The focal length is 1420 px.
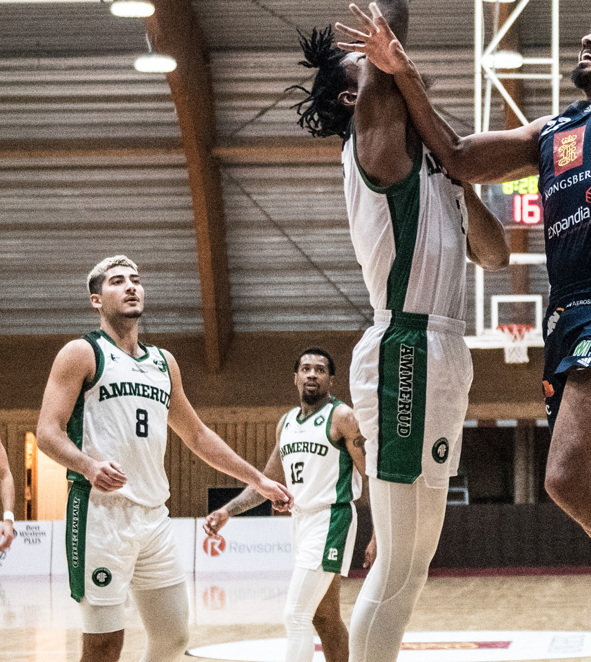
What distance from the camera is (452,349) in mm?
4434

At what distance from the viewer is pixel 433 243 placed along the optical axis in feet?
14.5

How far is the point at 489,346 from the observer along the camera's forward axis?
727 inches

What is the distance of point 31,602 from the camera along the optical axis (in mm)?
17635

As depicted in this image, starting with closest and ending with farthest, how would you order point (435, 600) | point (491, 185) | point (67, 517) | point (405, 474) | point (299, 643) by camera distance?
point (405, 474)
point (67, 517)
point (299, 643)
point (435, 600)
point (491, 185)

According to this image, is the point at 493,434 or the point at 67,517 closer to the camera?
the point at 67,517

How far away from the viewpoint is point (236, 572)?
825 inches

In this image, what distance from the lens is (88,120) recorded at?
2376 cm

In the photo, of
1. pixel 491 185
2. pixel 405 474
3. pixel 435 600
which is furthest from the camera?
pixel 491 185

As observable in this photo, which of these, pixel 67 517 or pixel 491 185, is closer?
pixel 67 517

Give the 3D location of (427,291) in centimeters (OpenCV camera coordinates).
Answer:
(41, -12, 442)

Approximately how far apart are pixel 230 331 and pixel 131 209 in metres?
3.05

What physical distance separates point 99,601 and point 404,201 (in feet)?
7.78

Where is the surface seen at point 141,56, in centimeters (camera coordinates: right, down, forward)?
(-230, -411, 2124)

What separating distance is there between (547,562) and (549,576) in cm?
151

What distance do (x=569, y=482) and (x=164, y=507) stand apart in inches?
97.2

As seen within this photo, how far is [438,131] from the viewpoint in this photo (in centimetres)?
441

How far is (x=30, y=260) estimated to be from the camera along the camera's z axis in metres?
25.6

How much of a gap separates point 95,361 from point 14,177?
19.1 m

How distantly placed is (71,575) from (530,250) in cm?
1878

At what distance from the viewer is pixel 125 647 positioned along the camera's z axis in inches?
491

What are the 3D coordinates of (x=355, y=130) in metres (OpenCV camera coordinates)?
(0.19, -0.63, 4.46)

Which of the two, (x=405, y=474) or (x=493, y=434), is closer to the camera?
(x=405, y=474)
